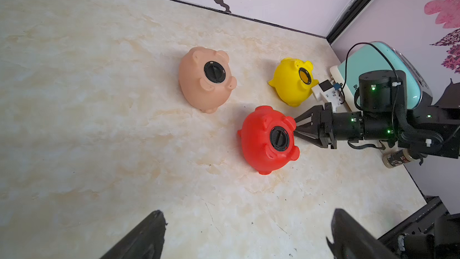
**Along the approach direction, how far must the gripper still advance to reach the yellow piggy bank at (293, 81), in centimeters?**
Approx. 38.5 cm.

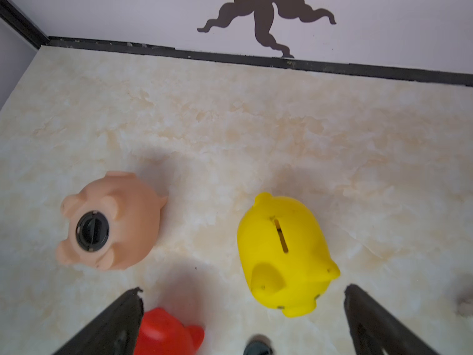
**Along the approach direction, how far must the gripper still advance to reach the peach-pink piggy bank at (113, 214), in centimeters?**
Approx. 13.2 cm.

